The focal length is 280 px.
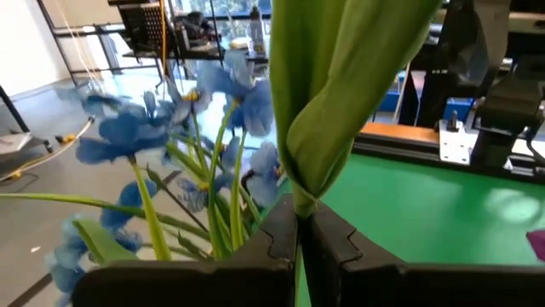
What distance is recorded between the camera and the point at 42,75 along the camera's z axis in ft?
11.781

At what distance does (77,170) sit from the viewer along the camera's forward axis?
85.97 inches

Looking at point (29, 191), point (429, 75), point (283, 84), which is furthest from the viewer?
point (29, 191)

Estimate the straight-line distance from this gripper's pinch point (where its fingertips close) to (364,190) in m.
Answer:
0.421

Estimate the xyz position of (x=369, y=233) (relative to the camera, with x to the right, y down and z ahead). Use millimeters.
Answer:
(143, 117, 417)

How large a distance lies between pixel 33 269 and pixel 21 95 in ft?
10.157

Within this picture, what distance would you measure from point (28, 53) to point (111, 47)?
100.7cm

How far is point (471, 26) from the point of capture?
0.599ft

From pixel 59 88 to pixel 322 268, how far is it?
481.0 cm

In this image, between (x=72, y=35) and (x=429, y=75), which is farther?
(x=72, y=35)

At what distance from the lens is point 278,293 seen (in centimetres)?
3.6

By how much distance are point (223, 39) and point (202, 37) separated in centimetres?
19.4

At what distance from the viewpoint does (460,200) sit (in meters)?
0.461

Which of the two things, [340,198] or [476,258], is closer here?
[476,258]

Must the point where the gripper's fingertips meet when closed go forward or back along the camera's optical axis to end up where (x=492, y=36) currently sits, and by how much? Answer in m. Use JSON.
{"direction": "forward", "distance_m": 0.050}

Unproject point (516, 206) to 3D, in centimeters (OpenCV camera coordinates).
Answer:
(39.0, 8.1, 44.1)

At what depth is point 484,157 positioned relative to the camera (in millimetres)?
508

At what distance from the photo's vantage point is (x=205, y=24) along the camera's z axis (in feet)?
8.173

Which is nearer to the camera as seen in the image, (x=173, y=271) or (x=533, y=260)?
(x=173, y=271)

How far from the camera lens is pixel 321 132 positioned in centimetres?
7.4

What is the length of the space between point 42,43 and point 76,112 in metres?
1.227

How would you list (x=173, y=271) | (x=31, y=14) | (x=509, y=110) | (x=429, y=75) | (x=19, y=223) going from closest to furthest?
(x=173, y=271)
(x=509, y=110)
(x=429, y=75)
(x=19, y=223)
(x=31, y=14)

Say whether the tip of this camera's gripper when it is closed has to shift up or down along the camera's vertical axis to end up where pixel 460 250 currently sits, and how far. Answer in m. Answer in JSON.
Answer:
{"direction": "down", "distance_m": 0.112}

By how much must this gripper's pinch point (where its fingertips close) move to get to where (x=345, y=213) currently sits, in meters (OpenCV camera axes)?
(0.106, 0.076, 0.346)

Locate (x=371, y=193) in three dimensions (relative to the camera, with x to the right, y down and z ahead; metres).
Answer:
(0.173, 0.066, 0.492)

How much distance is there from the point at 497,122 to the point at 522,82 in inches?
2.70

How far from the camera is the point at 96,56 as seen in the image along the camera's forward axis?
3.553 metres
